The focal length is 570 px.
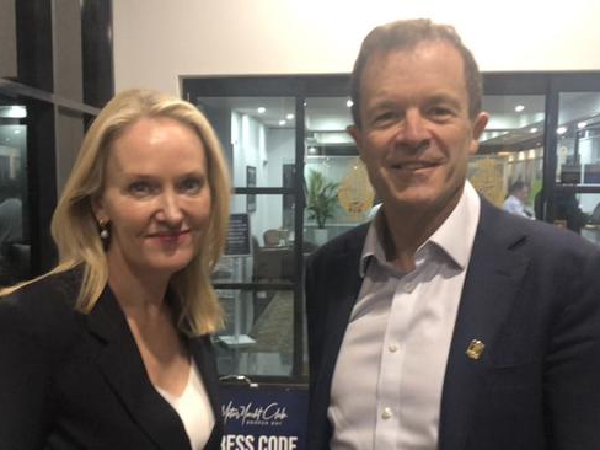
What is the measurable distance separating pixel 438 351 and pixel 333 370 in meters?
0.27

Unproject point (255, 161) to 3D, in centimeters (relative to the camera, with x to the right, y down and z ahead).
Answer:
(-36, -51, 458)

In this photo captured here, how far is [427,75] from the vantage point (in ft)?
3.67

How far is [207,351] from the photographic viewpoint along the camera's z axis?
61.3 inches

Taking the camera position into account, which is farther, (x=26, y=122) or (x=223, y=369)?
(x=223, y=369)

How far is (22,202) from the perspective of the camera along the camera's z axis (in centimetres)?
380

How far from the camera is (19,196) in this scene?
376 centimetres

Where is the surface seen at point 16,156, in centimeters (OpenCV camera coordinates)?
(-189, -46, 373)

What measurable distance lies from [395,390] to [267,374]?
143 inches

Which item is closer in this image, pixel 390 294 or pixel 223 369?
pixel 390 294

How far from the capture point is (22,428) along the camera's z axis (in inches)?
41.8

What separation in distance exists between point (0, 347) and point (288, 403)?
5.23ft

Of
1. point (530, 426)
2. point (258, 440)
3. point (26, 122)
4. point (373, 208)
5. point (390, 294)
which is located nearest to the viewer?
point (530, 426)

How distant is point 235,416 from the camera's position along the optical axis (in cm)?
247

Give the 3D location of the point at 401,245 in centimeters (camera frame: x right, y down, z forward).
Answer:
(23, 5, 129)

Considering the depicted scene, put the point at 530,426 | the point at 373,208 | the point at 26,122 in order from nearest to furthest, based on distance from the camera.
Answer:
1. the point at 530,426
2. the point at 26,122
3. the point at 373,208

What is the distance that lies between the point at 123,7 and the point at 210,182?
3433 mm

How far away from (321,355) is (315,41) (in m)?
3.26

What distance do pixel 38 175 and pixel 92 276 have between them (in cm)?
299

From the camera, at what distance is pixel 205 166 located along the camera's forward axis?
4.43ft

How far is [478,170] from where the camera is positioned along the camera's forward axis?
448 cm

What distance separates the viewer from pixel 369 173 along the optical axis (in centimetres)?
123
